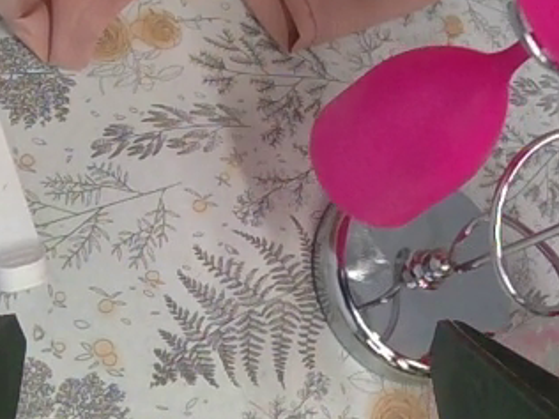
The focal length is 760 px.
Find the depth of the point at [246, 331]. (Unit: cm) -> 46 centimetres
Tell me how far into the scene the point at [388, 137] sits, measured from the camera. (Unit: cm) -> 36 centimetres
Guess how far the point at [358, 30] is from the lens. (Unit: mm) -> 577 millimetres
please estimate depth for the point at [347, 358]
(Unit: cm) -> 49 centimetres
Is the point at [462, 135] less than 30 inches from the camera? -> yes
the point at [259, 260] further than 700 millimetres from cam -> no
